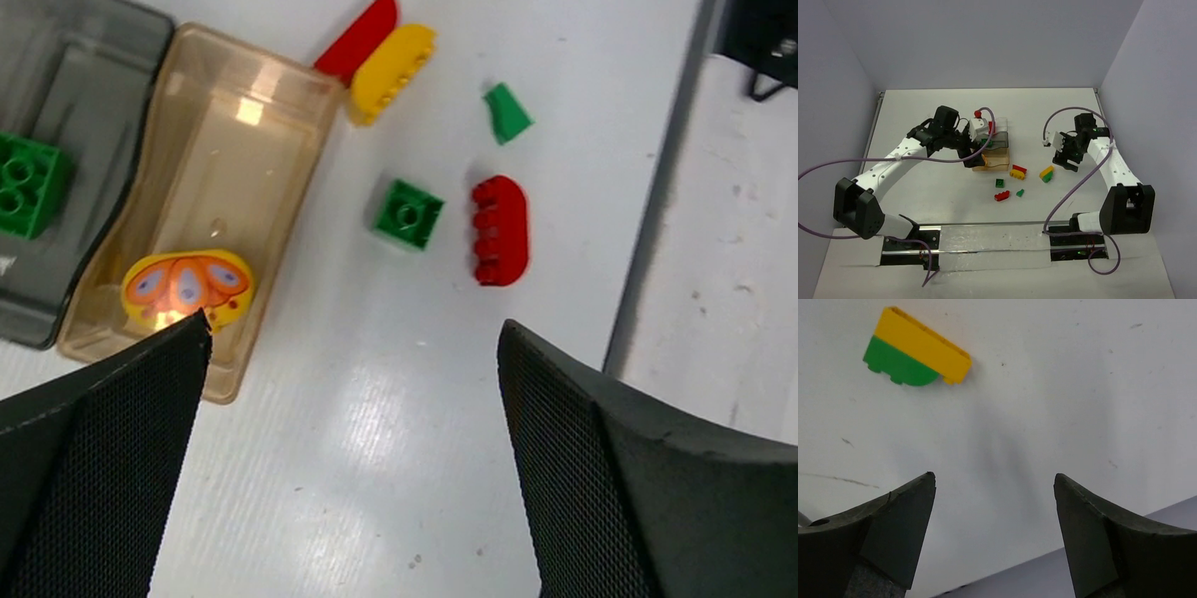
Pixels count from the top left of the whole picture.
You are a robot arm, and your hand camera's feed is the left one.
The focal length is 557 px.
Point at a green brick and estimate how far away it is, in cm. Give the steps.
Location: (16, 184)
Edge pixels: (5, 233), (38, 142)
Apparent size = sqrt((38 - 5)^2 + (233 - 142)^2) = 97 px
Physical size: about 4.8 cm
Depth = focal length * physical size / apparent size = 557 * 4.8 / 97 = 27.6 cm
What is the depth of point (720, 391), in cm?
36.6
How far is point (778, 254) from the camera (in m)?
0.383
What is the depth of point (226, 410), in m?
0.311
